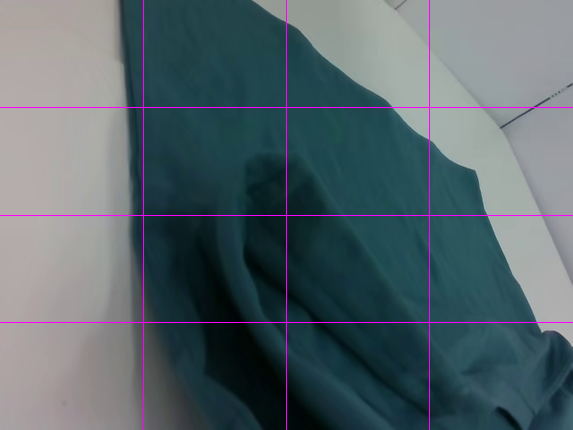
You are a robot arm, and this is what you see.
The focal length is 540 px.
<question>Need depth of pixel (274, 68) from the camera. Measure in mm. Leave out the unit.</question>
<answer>422</answer>
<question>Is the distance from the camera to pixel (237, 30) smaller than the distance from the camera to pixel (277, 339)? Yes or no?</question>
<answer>No.</answer>
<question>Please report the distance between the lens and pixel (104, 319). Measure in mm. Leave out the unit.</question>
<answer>206</answer>
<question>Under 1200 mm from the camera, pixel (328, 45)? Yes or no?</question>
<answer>Yes.</answer>
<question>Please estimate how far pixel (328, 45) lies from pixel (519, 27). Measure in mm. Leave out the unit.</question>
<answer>528</answer>
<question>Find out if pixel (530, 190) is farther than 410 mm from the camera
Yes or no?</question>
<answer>Yes.</answer>
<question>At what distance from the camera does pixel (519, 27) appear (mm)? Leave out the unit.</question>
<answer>920</answer>
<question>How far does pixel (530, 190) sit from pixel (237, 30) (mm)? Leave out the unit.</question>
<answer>771</answer>
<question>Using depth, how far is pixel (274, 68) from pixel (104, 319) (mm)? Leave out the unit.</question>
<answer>272</answer>
